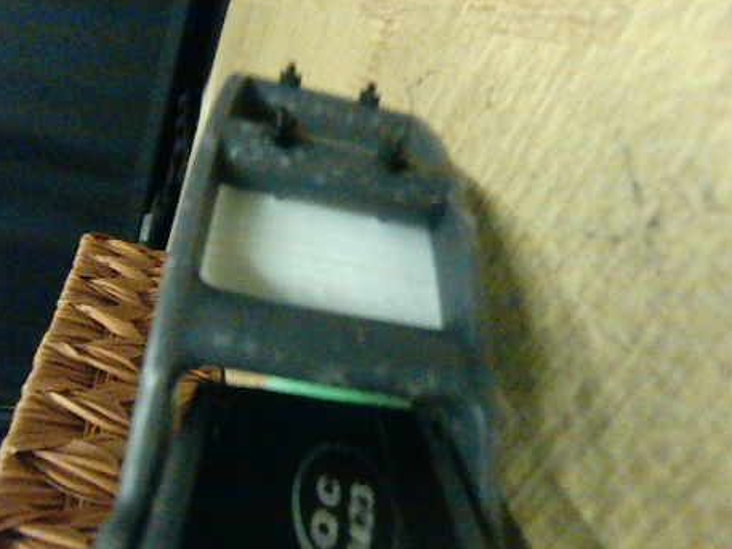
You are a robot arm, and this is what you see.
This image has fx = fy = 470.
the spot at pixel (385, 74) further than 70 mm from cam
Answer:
Yes
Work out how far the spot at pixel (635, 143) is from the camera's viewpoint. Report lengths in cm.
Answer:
~6.7 cm
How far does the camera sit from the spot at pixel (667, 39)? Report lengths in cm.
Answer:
~6.5 cm
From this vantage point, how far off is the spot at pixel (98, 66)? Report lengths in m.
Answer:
~0.566 m
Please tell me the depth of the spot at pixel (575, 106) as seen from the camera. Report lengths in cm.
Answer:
~7.6 cm
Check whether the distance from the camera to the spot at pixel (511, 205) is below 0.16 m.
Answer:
Yes
